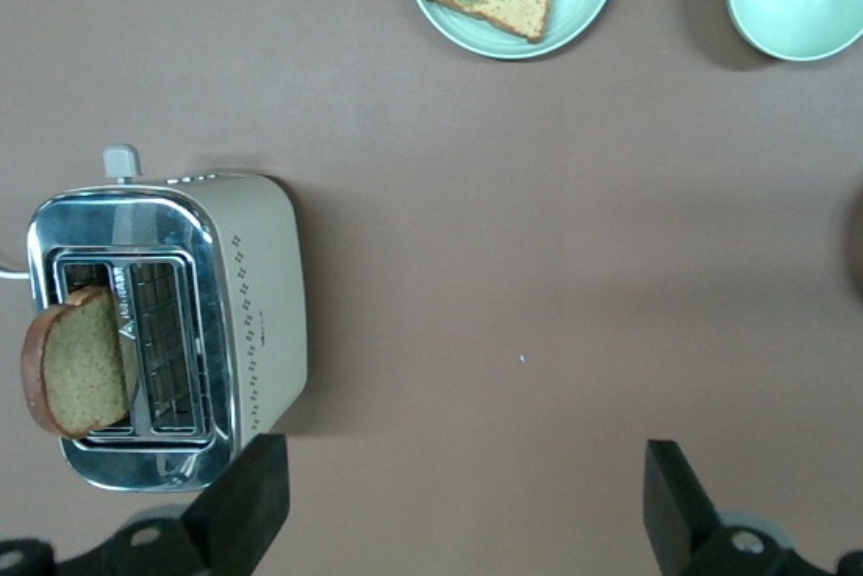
<question>Tell me whether the toaster near (166, 331) is left or right of the end effector.</question>
<answer>left</answer>
<question>Given the gripper's current pointing direction, how far ahead of the fingertips is the toaster near (166, 331) (millimetres)? Number only.</question>
<answer>329</answer>
